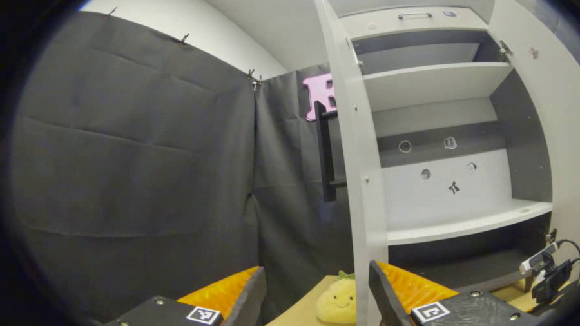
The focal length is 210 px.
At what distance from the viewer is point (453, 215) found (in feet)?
1.716

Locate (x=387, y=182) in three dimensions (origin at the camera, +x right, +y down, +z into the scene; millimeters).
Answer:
(331, 75, 645)

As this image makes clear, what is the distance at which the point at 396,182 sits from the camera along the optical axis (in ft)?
2.067

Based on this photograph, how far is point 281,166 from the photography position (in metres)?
0.949

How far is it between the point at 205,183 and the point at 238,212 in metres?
0.238

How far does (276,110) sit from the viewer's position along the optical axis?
1038 mm

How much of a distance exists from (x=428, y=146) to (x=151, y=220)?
1.131 metres

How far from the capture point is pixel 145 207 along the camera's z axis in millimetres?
706

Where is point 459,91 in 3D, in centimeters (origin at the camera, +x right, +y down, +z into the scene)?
(56.9, -28.3, 48.6)

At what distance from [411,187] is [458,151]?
0.756 feet

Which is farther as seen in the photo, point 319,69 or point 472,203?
point 319,69

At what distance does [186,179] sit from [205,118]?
41.3 cm

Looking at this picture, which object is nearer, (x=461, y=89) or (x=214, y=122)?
(x=461, y=89)

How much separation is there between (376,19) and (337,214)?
2.825 feet

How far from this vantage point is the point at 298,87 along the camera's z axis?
3.300 feet

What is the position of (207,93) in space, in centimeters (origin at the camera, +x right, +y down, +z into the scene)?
(-51.2, -47.8, 112.8)

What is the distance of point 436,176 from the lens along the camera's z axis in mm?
566

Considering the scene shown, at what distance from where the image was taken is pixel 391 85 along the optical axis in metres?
0.526

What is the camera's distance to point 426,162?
1.918ft

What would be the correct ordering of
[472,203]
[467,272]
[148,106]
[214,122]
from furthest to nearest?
1. [214,122]
2. [148,106]
3. [472,203]
4. [467,272]

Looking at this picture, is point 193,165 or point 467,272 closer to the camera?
point 467,272

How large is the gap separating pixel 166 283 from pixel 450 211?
117.9cm

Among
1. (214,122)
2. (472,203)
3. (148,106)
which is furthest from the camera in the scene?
(214,122)
